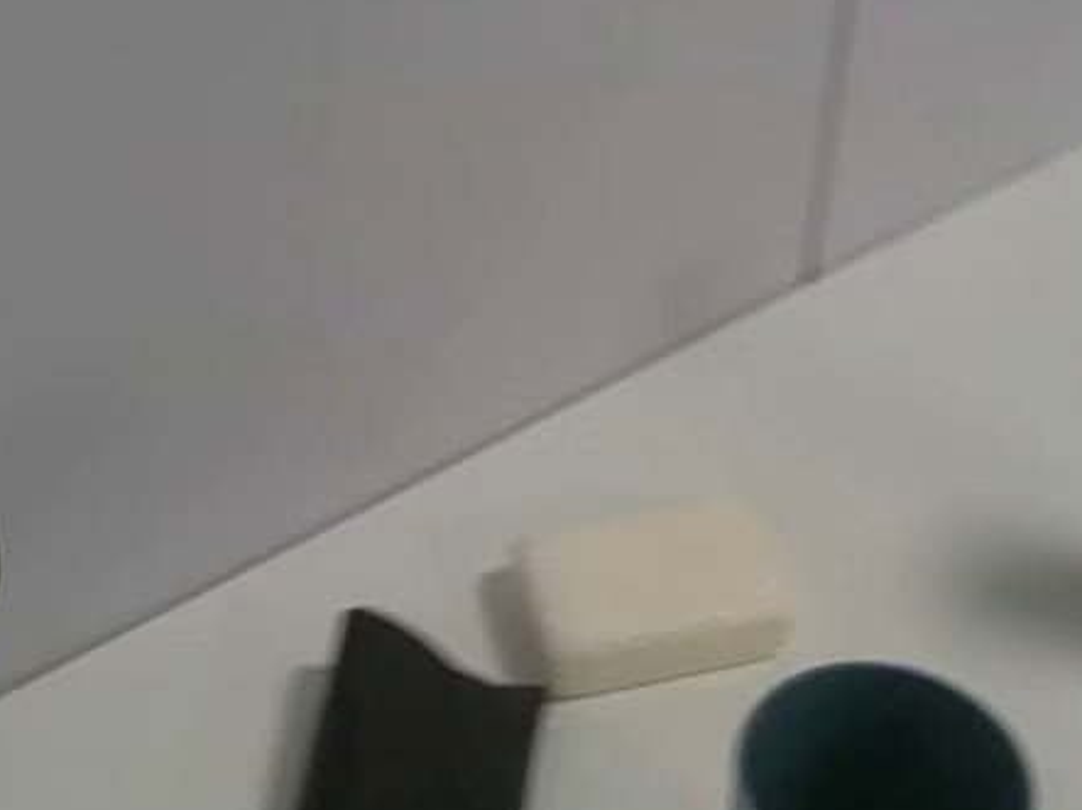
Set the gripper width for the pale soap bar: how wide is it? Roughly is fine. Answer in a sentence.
From the image, the width of the pale soap bar is estimated at 6 centimetres.
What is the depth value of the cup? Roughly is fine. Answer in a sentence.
The distance between the camera and the cup comes out to 41 centimetres.
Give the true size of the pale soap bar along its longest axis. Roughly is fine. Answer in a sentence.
Along its longest axis, the pale soap bar measures 9 centimetres.
